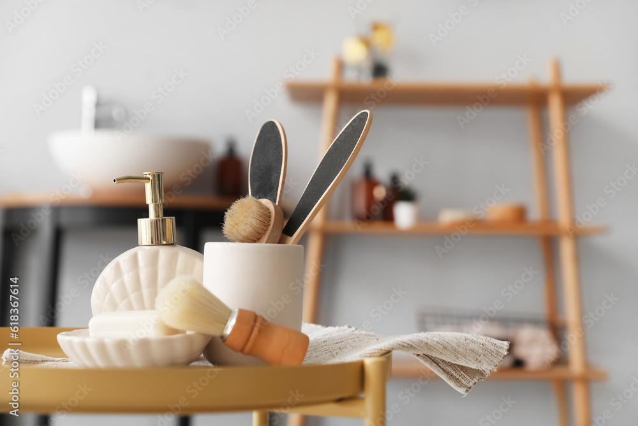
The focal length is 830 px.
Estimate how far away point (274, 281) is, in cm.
66.2
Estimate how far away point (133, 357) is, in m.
0.59
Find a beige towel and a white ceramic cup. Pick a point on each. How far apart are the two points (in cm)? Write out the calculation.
Beige towel: pixel (426, 349), depth ≈ 68.0 cm
White ceramic cup: pixel (254, 287), depth ≈ 66.0 cm
Offset across the image ≈ 14.8 cm
Depth offset = 68.0 − 66.0 = 2.0 cm
Total distance = √(offset across the image² + depth offset²) = √(14.8² + 2.0²) = 14.9 cm
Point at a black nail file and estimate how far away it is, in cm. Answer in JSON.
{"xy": [328, 175], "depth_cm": 68.3}
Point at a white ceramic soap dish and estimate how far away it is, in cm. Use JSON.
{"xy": [131, 350], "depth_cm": 58.7}
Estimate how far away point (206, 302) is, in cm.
60.2
